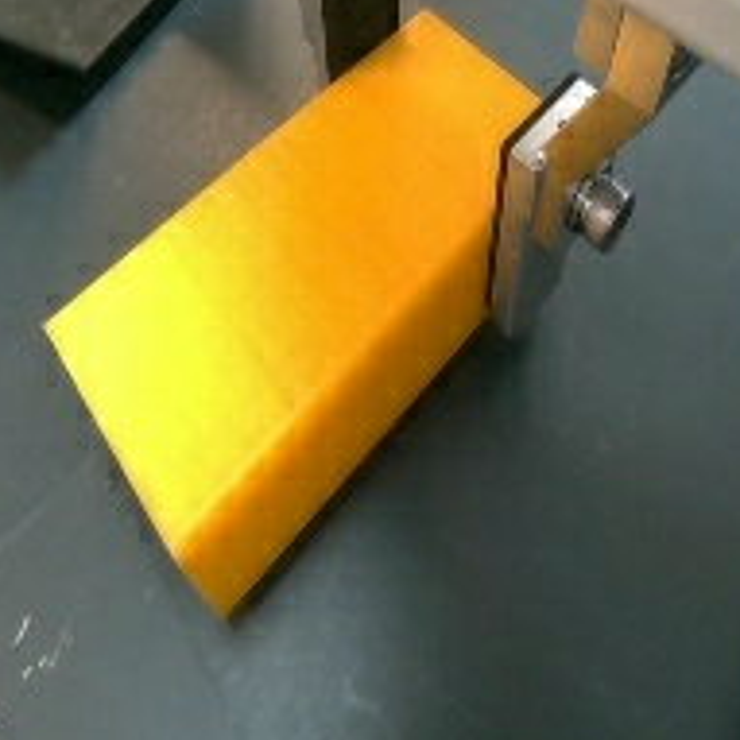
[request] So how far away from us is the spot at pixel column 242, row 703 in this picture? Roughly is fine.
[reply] 12 cm
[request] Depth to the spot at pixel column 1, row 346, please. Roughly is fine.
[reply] 15 cm
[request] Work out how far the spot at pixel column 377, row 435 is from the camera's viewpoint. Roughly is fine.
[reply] 14 cm
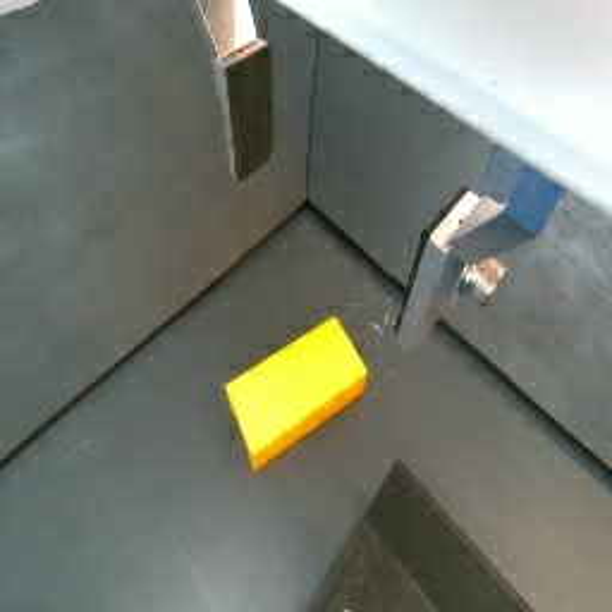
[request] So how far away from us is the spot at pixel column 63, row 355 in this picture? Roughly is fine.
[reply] 29 cm
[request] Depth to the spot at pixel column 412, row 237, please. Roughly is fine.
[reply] 35 cm
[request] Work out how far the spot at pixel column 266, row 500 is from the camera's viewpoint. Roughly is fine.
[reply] 27 cm
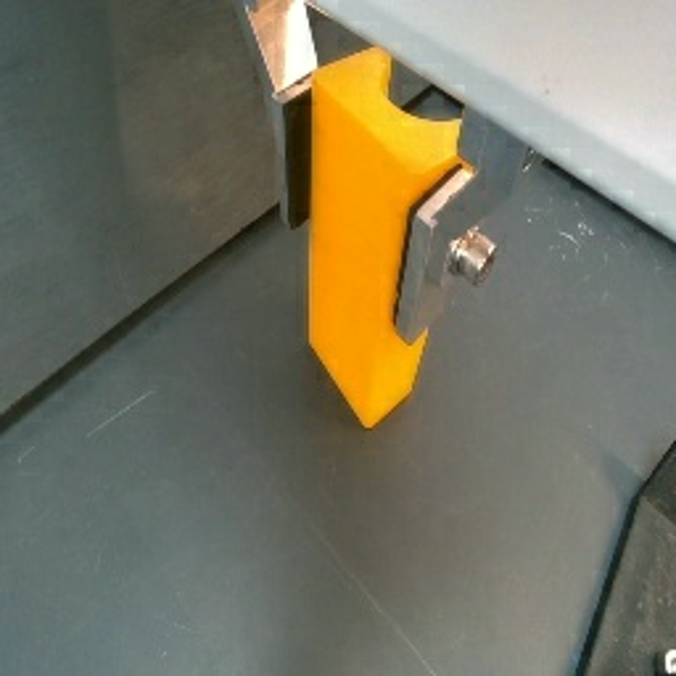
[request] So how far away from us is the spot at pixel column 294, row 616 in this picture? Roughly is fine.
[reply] 15 cm
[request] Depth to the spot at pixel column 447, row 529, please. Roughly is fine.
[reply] 17 cm
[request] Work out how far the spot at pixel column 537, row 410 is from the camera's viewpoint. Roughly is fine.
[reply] 20 cm
